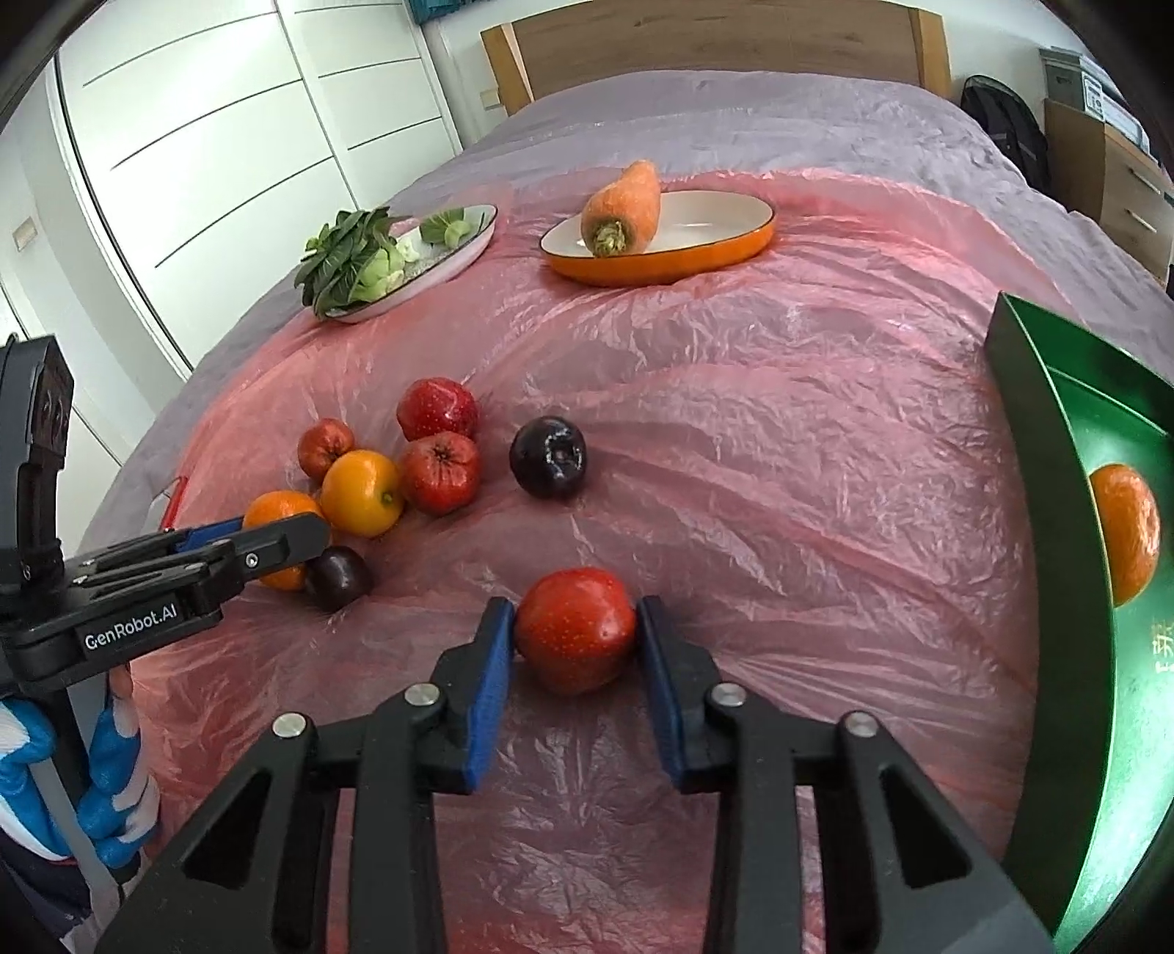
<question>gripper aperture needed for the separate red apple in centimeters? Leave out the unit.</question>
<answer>3.0</answer>
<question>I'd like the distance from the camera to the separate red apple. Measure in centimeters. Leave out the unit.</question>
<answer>10.0</answer>
